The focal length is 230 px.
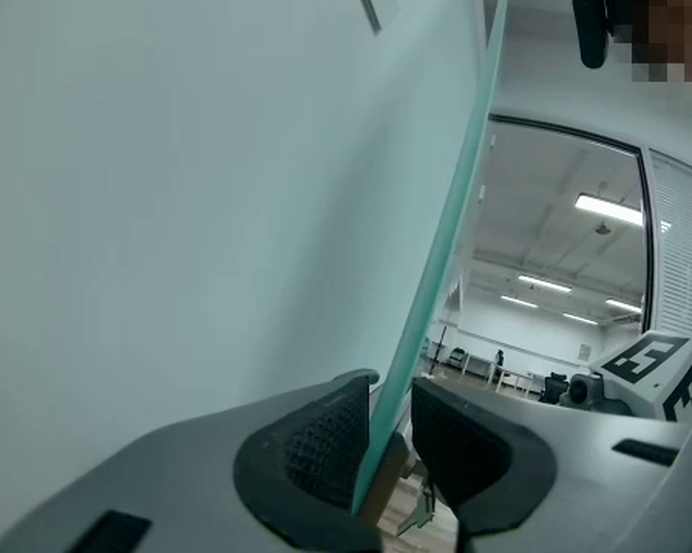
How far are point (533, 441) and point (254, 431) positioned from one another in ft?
0.278

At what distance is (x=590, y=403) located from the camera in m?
0.098

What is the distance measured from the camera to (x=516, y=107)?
0.909 metres

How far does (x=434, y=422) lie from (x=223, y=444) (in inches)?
3.08

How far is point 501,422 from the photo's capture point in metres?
0.059

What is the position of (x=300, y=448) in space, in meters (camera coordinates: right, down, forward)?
(-0.017, 0.057, 0.069)

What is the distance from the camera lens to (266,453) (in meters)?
0.058

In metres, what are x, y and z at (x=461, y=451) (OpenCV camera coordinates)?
(0.039, 0.065, 0.067)

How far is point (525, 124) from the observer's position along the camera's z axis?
0.920 meters

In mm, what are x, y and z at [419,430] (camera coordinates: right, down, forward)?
(32, 74, 96)

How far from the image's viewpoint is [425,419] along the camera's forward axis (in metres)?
0.092

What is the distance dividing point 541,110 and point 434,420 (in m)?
1.607

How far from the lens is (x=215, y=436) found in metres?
0.062

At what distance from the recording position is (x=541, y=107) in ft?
2.749

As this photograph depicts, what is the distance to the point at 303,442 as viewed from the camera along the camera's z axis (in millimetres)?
70
